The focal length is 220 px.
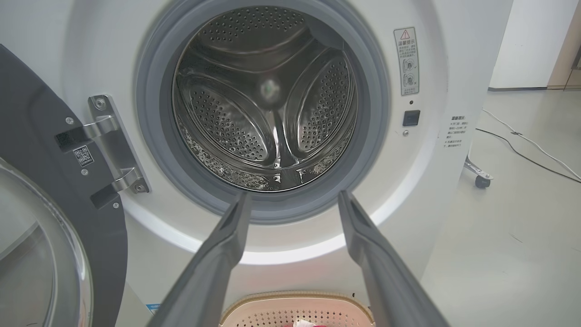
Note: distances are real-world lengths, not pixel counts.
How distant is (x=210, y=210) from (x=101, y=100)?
0.207 meters

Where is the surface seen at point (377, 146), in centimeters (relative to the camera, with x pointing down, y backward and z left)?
(-3.8, -32.1, -12.7)

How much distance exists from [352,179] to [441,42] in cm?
20.5

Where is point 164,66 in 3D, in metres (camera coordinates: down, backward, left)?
(-0.126, -0.255, 0.149)

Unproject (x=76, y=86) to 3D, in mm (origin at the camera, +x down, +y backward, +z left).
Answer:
(-101, -246, 250)

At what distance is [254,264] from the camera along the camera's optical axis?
0.397 meters

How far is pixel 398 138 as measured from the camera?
30.8 centimetres

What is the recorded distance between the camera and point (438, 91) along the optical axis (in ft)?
0.902

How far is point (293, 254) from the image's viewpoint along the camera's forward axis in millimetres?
410

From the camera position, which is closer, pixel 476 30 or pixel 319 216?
pixel 476 30

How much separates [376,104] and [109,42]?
0.325m

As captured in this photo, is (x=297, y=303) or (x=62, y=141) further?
(x=297, y=303)

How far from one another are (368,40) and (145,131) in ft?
0.987

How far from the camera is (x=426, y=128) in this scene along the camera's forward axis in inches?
11.92

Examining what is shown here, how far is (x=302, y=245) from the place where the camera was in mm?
412

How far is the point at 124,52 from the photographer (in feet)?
0.794

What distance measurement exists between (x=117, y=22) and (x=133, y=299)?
0.416m

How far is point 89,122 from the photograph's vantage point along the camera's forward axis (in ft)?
0.878

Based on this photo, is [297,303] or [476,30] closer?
[476,30]

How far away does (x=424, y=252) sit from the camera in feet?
1.391

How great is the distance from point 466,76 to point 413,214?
0.719 feet
